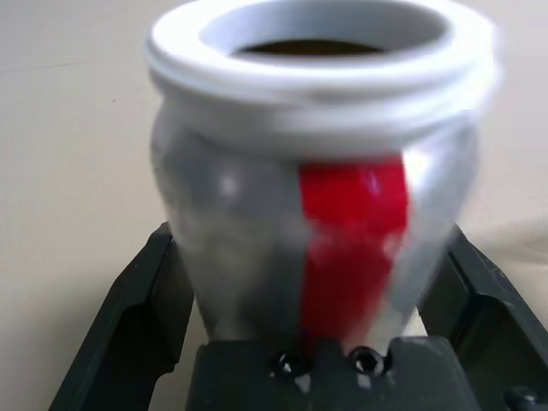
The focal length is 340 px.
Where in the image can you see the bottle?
[313, 171]

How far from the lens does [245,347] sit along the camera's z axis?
6.3 cm

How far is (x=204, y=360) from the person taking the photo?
2.42 inches

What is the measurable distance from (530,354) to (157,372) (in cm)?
8.4

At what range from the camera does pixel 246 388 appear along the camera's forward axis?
5.6cm

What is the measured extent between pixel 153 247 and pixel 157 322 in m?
0.022

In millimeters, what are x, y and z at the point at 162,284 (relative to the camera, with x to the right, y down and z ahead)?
(-30, 20, 86)

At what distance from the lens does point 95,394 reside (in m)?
0.062

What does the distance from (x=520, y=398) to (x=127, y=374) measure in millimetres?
78

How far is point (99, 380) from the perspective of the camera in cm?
6.4

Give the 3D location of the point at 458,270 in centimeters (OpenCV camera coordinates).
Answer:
(4.4, 1.6, 8.2)

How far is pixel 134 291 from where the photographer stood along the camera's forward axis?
8.0 centimetres

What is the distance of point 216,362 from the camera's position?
0.199 ft

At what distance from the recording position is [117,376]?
7.0 centimetres
